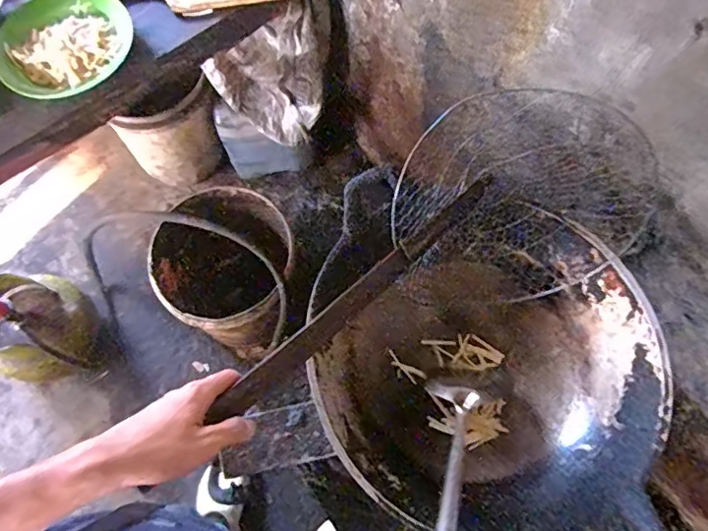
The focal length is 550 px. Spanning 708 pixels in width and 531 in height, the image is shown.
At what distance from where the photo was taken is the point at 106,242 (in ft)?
5.367

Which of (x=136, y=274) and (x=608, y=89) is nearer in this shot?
(x=608, y=89)

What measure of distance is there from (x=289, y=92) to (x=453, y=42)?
43.7 cm

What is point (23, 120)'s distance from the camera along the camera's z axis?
0.829 meters

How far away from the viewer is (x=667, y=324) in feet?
3.299

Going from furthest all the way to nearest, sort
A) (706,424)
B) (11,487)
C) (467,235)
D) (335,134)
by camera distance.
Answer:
(335,134), (706,424), (467,235), (11,487)

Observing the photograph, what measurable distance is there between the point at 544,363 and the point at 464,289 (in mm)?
153

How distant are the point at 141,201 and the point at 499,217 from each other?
4.356 ft

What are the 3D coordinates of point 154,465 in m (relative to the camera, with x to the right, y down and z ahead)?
(-0.148, 0.148, 0.400)

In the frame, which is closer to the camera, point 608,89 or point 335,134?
point 608,89

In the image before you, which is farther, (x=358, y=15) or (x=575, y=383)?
(x=358, y=15)

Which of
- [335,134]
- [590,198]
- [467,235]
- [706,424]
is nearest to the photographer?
[467,235]

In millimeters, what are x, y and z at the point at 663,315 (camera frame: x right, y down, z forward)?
(523, 84, 999)

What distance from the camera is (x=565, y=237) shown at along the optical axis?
0.780m

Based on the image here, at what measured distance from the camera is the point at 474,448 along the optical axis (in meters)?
0.786

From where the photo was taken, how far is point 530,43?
0.895 meters

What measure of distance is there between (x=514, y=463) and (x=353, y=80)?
1059 mm

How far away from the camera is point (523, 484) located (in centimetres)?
75.3

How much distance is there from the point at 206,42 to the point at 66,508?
2.615 feet

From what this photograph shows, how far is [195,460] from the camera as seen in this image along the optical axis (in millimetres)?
416

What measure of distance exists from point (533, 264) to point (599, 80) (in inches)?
11.50

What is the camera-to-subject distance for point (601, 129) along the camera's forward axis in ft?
2.985

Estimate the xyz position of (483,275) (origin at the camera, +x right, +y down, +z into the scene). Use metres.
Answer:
(0.182, 0.014, 0.812)
